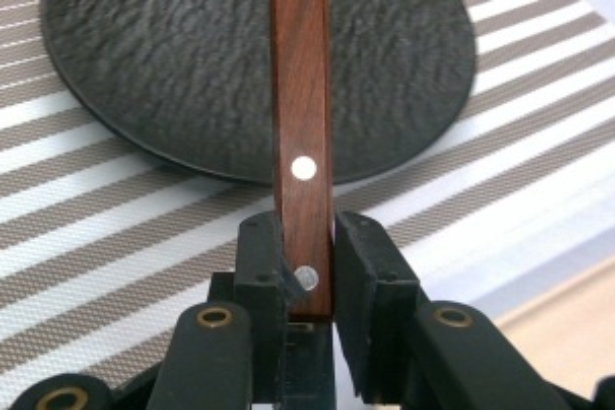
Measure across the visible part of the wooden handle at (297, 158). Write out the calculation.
True span ~ 1.2 cm
Opposite edges: (276, 159), (330, 158)
Span in the image = sqrt((330 - 276)**2 + (159 - 158)**2) = 54 px
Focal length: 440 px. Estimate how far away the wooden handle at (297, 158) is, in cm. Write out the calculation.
Distance = focal length * true span / span in the image = 440 * 1.2 / 54 = 9.8 cm
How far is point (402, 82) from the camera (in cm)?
21.2
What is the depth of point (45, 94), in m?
0.202
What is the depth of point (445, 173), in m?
0.211
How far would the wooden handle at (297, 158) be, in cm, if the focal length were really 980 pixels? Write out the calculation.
Distance = focal length * true span / span in the image = 980 * 1.2 / 54 = 21.8 cm
